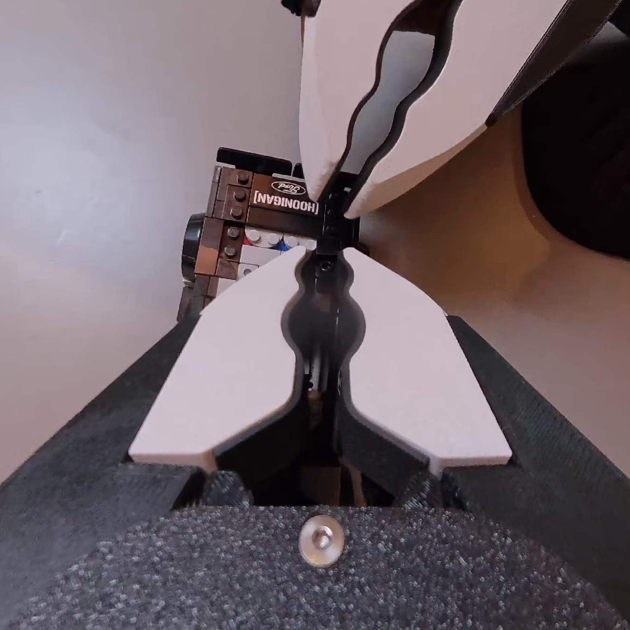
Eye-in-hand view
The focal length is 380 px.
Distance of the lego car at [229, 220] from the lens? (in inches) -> Approximately 6.0 inches.
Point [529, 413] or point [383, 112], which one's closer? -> Point [529, 413] is closest.
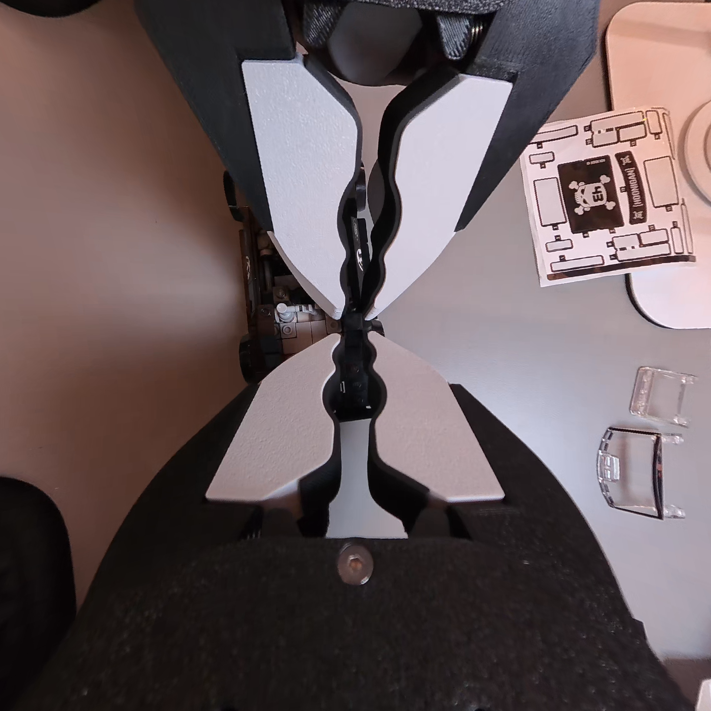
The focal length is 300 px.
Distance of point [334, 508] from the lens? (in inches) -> Approximately 6.9 inches.
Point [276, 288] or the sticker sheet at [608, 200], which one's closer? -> Point [276, 288] is closest.
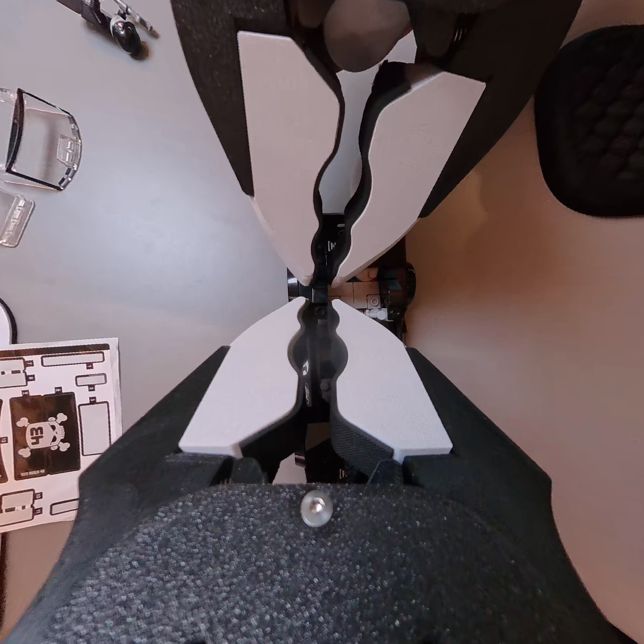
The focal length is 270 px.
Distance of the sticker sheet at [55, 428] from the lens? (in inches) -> Approximately 6.4 inches.
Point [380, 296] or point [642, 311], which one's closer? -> Point [380, 296] is closest.
